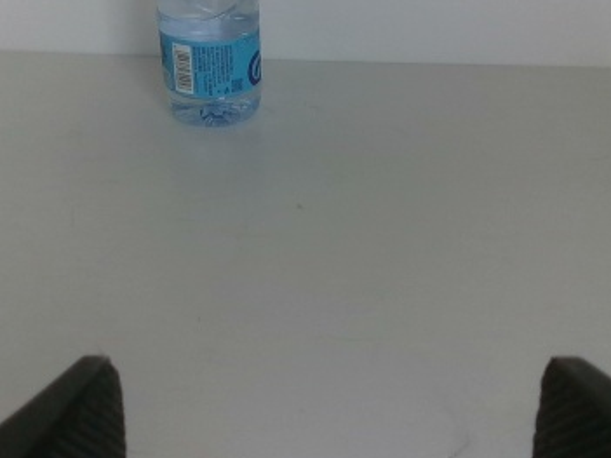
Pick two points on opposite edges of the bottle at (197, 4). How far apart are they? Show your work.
Physical size ≈ 6.2 cm
Opposite edges: (159, 8), (256, 0)
Size in pixels = √((256 − 159)² + (8 − 0)²) = 97 px
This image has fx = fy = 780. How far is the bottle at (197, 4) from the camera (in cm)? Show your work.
Distance = focal length × physical size / size in pixels = 780 × 6.2 / 97 = 49.9 cm
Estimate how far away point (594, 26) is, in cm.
60.8
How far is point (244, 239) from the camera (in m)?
0.42
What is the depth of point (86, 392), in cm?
10.2
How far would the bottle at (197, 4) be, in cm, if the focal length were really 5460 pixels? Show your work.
Distance = focal length × physical size / size in pixels = 5460 × 6.2 / 97 = 349.0 cm
